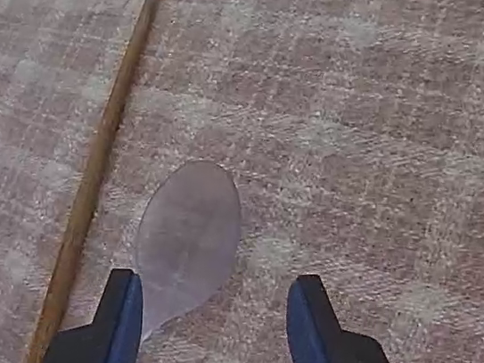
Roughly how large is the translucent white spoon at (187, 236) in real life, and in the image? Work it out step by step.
Real span ≈ 5.1 cm
Endpoints: (187, 162), (187, 312)
Apparent span = 312 − 162 = 150 px
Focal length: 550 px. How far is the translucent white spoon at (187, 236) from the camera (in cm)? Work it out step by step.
Depth = focal length × real span / apparent span = 550 × 5.1 / 150 = 18.7 cm
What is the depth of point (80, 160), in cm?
21.3
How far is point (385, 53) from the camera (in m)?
0.174
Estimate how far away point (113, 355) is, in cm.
9.2
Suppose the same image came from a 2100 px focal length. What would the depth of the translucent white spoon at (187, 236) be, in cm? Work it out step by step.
Depth = focal length × real span / apparent span = 2100 × 5.1 / 150 = 71.4 cm
